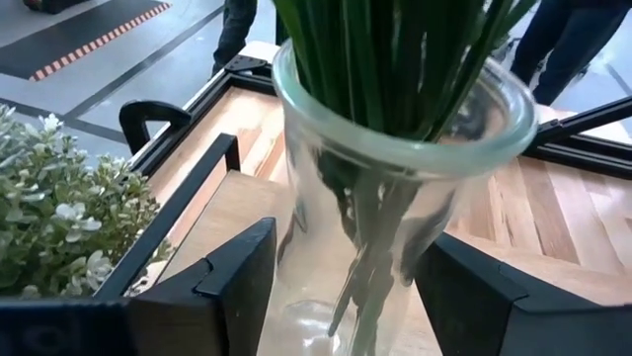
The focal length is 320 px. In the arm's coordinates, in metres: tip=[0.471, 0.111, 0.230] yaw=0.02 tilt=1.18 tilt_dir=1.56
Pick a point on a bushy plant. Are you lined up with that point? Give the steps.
Bushy plant: at (59, 227)
Spot straight below the gripper: (347, 236)
Offset right in the image ≈ -0.128 m
Offset up in the image ≈ 0.027 m
Image right, in the arm's axes = (cos(yaw), sin(yaw)) = (cos(0.02), sin(0.02)) = (1.000, 0.020)
Image up, in the arm's axes = (-sin(yaw), cos(yaw)) = (-0.020, 1.000)
Move = offset right · image right + offset up · image up = -0.128 · (1.000, 0.020) + 0.027 · (-0.020, 1.000) = (-0.129, 0.024) m
Goal = tip + move = (0.471, 0.111) + (-0.129, 0.024) = (0.342, 0.135) m
Length of the move = √((-0.129)² + 0.024²) = 0.131 m
Lined up (within 0.02 m)? 0.131 ≥ 0.02, so no
